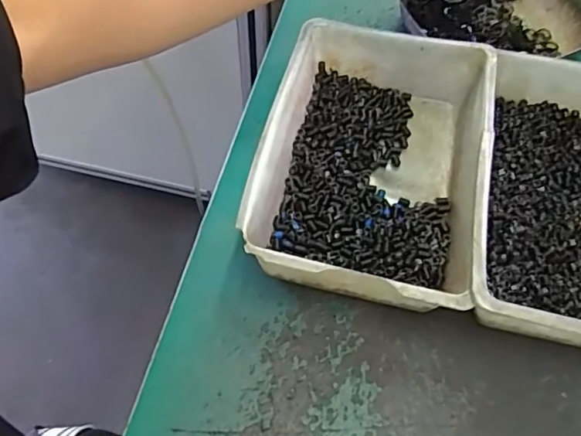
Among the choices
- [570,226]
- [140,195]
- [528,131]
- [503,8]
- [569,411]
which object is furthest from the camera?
[140,195]

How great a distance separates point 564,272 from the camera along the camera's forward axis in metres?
0.338

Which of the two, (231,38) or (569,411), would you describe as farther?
(231,38)

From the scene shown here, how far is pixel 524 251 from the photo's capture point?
343 millimetres

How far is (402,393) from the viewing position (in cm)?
32.0

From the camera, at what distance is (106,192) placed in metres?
1.193

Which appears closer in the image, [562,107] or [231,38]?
[562,107]

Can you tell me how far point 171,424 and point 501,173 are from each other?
26.2 centimetres

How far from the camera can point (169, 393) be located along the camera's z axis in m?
0.321

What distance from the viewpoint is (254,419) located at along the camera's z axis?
31.3 cm

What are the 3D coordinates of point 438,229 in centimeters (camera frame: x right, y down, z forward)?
(9.7, 0.7, 36.0)

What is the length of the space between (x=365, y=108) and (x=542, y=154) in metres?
0.130

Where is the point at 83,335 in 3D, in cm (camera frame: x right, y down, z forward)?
(-41.6, 23.7, 110.8)

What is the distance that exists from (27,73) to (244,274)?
17.3 cm

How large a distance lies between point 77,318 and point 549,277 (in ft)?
3.291

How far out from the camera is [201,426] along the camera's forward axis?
1.019 ft

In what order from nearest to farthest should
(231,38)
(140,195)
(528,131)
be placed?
(528,131) < (231,38) < (140,195)

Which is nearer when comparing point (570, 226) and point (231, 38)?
point (570, 226)

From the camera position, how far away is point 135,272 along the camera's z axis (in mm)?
1130

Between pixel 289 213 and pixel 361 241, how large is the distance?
0.171ft

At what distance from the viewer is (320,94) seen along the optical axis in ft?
1.378

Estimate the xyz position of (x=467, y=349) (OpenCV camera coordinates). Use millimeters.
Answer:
(107, 79, 332)

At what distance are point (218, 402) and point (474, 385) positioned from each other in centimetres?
14.9
